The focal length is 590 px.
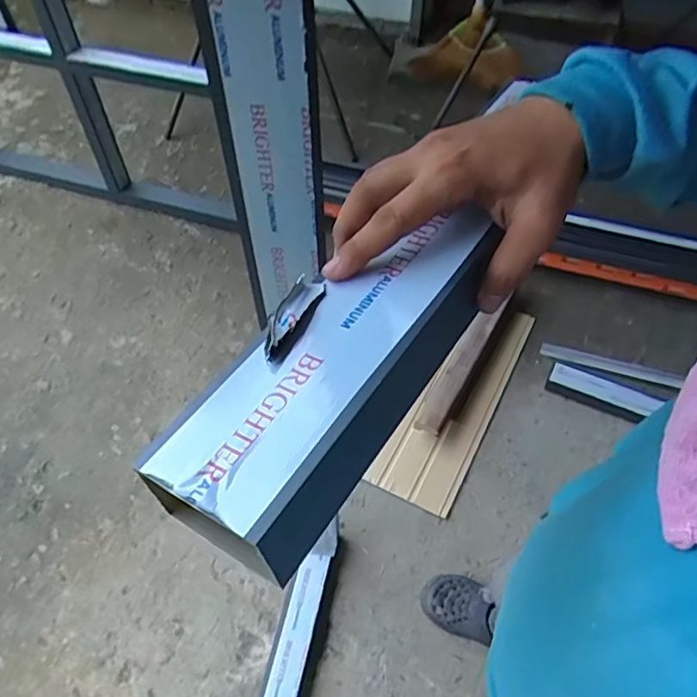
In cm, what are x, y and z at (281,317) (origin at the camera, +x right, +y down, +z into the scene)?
(-3.6, -1.6, 31.4)

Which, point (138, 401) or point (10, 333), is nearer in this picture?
point (138, 401)

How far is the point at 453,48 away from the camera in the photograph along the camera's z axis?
8.189 ft

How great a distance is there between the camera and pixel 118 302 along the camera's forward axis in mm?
1838

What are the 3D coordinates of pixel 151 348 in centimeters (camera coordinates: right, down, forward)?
(-58.2, -0.1, 173.6)

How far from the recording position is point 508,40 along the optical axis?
2500mm

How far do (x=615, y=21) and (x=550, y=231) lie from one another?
7.085ft

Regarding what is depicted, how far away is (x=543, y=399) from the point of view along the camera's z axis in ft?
5.224

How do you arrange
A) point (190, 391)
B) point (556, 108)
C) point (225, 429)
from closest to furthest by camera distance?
point (225, 429) < point (556, 108) < point (190, 391)

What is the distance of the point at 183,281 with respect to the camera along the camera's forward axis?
1894 mm

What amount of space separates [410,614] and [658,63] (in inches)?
48.84

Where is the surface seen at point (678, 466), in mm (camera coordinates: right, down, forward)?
(150, 54, 266)

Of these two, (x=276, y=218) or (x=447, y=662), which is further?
(x=447, y=662)

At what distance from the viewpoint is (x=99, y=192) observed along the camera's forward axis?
219.4 centimetres

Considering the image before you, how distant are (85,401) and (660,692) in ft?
5.441

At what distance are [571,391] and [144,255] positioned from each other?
1.415m

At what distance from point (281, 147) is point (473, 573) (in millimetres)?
1179

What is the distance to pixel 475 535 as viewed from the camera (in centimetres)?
139.0

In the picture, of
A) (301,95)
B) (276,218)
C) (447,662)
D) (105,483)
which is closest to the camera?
(301,95)

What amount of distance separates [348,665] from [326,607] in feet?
0.411

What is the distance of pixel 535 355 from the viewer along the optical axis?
1.691 meters

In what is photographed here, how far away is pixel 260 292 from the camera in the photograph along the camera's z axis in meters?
0.631
